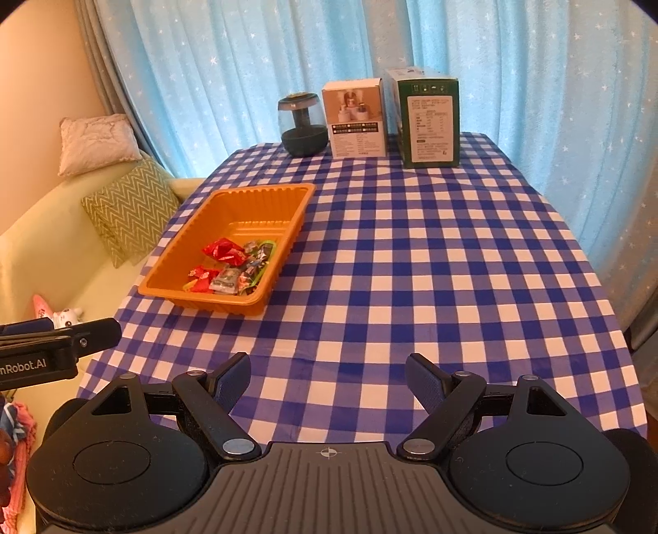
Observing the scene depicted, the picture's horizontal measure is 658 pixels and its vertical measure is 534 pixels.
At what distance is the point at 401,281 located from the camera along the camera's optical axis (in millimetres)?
413

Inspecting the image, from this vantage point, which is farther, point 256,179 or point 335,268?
point 256,179

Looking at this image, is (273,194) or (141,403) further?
(273,194)

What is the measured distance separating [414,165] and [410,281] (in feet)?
1.120

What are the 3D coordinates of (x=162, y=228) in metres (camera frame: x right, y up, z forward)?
(-0.755, 0.255, 1.240)

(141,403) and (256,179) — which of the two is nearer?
(141,403)

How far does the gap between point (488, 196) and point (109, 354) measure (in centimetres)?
73.0

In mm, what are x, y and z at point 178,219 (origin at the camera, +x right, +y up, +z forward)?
(-350, 152, 647)

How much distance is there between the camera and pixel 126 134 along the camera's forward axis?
115.4cm

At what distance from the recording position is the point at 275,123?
106.3cm

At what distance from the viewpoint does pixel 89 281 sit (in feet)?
3.702

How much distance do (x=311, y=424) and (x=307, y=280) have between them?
0.695 ft

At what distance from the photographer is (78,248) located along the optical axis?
1.051 metres

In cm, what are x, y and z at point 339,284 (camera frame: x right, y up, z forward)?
(1.6, 0.0, 43.0)

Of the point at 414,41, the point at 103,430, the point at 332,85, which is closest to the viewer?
the point at 103,430

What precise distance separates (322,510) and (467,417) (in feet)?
0.150

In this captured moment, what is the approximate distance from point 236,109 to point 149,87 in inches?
22.33

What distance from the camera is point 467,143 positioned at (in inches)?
27.77

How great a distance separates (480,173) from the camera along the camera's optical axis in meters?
0.583

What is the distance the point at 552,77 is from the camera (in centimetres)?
54.2

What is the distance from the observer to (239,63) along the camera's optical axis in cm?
88.9

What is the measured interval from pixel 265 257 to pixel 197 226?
171 millimetres

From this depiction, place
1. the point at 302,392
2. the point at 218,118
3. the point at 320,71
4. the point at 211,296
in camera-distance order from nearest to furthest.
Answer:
1. the point at 302,392
2. the point at 211,296
3. the point at 320,71
4. the point at 218,118
